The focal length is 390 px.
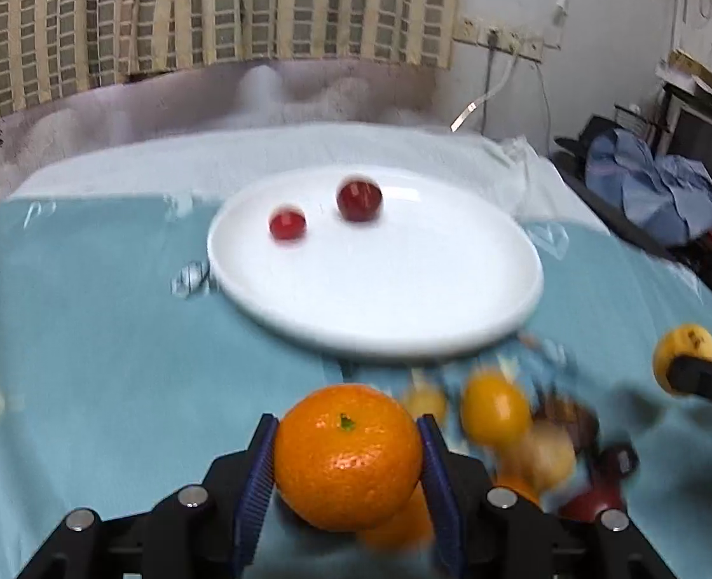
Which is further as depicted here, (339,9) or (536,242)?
(339,9)

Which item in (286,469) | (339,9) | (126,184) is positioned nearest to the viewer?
(286,469)

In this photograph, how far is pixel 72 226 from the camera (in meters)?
0.334

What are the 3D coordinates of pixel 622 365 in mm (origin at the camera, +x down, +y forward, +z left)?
(51, 234, -196)

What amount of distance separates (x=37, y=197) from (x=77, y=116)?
636 millimetres

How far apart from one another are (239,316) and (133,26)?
0.812 m

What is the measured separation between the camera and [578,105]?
115.2 centimetres

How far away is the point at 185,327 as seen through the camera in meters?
0.240

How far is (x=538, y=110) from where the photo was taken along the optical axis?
1149 mm

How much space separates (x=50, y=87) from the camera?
689 mm

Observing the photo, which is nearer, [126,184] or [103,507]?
[103,507]

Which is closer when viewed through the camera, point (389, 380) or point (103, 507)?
point (103, 507)

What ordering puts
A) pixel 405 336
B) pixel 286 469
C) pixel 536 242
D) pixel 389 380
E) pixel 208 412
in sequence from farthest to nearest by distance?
pixel 536 242 > pixel 405 336 > pixel 389 380 > pixel 208 412 > pixel 286 469

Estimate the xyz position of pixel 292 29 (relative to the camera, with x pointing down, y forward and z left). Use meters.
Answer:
(-0.632, 0.785, 0.147)

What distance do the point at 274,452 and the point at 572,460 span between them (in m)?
0.138

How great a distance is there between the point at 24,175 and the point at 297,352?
3.928ft

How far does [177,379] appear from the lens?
0.677 ft

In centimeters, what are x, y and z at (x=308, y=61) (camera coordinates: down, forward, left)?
(-62.6, 93.4, 12.4)

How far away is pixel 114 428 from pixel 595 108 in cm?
161.0

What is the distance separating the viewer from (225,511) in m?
0.068

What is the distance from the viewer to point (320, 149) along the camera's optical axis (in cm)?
52.4

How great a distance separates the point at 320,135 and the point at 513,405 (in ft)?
1.622

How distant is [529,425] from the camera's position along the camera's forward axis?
0.182 m
